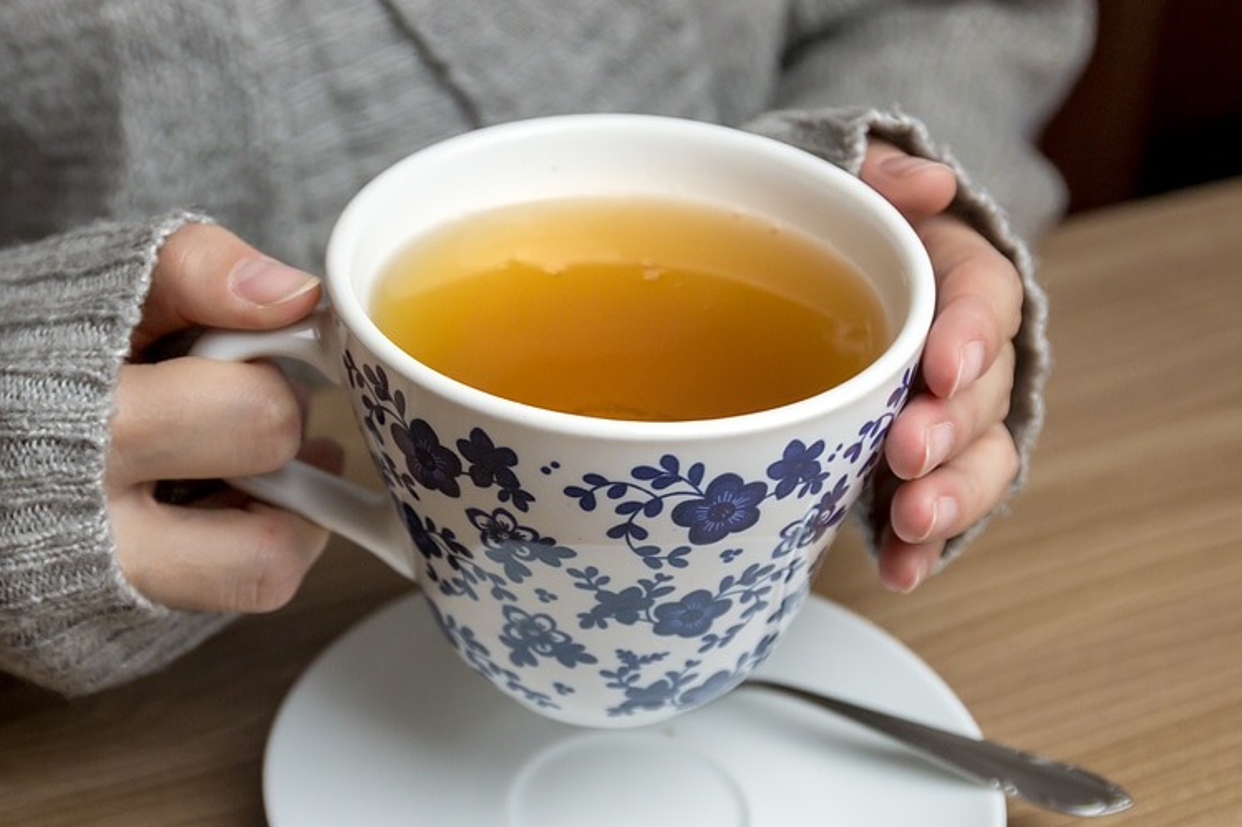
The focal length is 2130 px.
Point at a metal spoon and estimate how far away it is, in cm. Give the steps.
Position in the image: (982, 758)
Endpoints: (747, 681), (1125, 807)
Span in pixels = √((1125 - 747)² + (807 - 681)²) = 398 px
True span ≈ 7.9 cm
Depth = focal length × true span / span in pixels = 2130 × 7.9 / 398 = 42.3 cm
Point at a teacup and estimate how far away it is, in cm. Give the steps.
Position in the image: (577, 493)
Endpoints: (468, 662), (766, 140)
Span in pixels = √((766 - 468)² + (662 - 140)²) = 601 px
True span ≈ 11.1 cm
Depth = focal length × true span / span in pixels = 2130 × 11.1 / 601 = 39.3 cm
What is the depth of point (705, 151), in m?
0.43
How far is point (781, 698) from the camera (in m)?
0.45
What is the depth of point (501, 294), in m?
0.43
